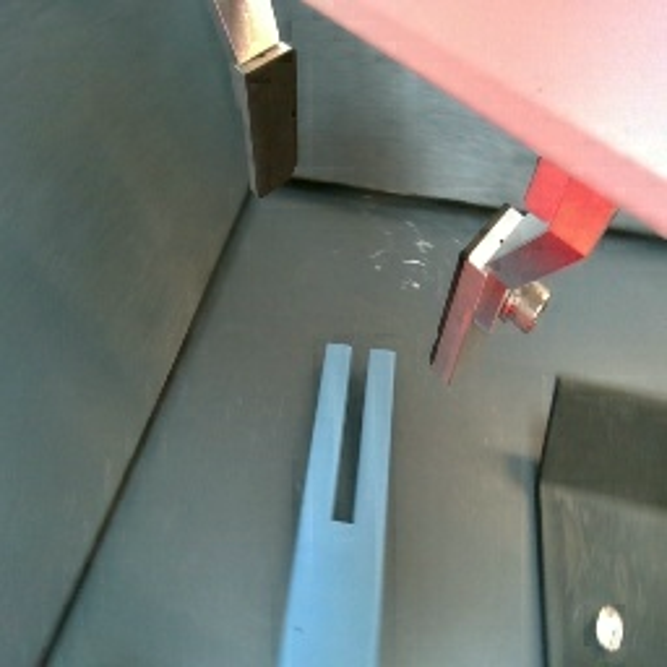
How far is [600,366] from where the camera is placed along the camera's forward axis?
23.5cm

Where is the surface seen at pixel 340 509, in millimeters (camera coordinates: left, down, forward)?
(-7, 65, 204)

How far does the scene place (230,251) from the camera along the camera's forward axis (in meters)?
0.29

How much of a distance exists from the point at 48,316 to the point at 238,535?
12.4 centimetres

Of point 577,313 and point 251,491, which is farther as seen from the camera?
point 577,313

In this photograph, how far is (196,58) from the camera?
0.30 meters

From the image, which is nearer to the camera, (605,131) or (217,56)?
(605,131)

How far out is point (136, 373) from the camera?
0.738ft

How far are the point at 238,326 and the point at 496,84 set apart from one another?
0.21m

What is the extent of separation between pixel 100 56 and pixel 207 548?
0.733 feet

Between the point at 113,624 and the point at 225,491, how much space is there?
0.214ft

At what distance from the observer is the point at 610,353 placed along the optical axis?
0.783 feet

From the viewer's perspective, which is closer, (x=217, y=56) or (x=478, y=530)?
(x=478, y=530)

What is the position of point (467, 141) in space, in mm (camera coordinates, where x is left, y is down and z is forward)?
(-99, -102, 284)

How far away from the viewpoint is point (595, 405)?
0.616ft

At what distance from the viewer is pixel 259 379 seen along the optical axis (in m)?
0.24

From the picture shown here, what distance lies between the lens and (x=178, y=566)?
196mm

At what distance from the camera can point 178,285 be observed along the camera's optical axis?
25.3 cm

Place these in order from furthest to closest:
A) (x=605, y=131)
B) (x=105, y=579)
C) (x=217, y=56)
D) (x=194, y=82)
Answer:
1. (x=217, y=56)
2. (x=194, y=82)
3. (x=105, y=579)
4. (x=605, y=131)

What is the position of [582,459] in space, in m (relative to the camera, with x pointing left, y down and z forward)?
(-0.122, 0.044, 0.193)

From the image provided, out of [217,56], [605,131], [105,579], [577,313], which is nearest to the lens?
[605,131]

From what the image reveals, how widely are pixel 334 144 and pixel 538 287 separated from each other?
221 mm

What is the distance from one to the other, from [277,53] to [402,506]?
0.16 meters
